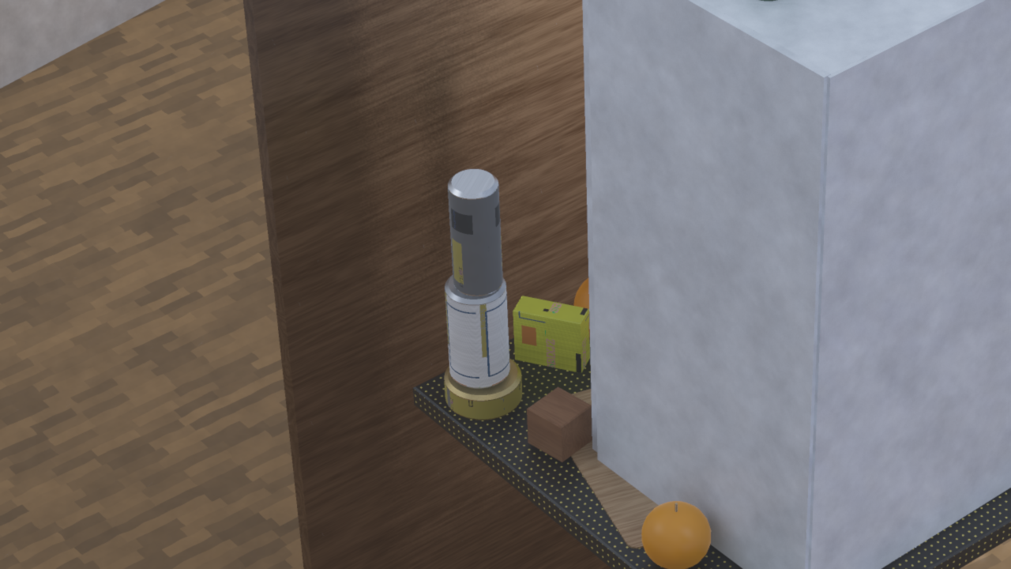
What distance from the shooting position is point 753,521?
2781 mm

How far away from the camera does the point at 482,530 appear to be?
369.0 centimetres

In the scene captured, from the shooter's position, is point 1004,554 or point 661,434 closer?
point 661,434

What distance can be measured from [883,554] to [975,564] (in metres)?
1.366

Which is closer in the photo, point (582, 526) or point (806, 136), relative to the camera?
point (806, 136)

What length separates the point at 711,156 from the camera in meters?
2.582

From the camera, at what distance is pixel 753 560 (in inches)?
110.66

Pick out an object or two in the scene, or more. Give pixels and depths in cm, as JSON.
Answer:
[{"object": "cube", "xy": [559, 424], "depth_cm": 294.9}, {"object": "box", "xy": [551, 334], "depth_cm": 308.3}]

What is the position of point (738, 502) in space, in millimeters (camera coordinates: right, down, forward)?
(233, 218, 2789)

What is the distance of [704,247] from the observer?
104.37 inches

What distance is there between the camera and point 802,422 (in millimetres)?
2639

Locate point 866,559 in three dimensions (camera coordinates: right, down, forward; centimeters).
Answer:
(36.3, 27.6, 279.8)

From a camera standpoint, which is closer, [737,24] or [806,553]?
[737,24]

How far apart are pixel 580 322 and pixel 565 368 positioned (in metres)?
0.070

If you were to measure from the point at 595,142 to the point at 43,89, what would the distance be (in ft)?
9.011

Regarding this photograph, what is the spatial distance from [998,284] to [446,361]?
952 millimetres

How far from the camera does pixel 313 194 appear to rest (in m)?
3.210

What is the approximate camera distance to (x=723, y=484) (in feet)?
9.175
